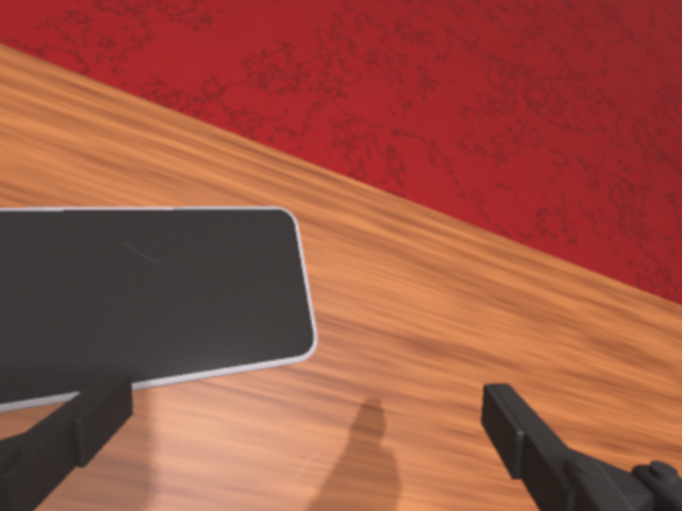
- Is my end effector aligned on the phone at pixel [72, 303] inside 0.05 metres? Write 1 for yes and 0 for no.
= 0
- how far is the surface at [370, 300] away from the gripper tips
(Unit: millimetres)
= 94
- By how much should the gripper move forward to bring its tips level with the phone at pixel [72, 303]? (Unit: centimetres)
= 3.5
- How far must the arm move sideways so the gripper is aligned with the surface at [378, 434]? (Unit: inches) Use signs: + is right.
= +1.0
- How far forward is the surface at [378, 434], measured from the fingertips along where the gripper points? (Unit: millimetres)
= 57
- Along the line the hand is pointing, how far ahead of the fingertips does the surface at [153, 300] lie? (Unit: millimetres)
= 46
